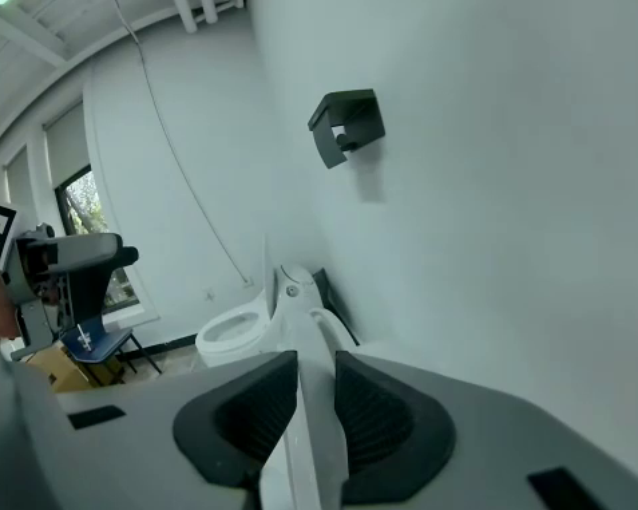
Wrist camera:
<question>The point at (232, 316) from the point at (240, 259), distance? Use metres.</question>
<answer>0.535</answer>
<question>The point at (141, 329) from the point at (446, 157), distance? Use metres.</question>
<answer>2.224</answer>
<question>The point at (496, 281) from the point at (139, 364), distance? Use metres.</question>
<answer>2.294</answer>
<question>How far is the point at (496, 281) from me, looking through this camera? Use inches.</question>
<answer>9.1</answer>
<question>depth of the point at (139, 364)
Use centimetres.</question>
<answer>128.3</answer>
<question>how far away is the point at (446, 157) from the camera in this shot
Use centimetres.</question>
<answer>25.3</answer>
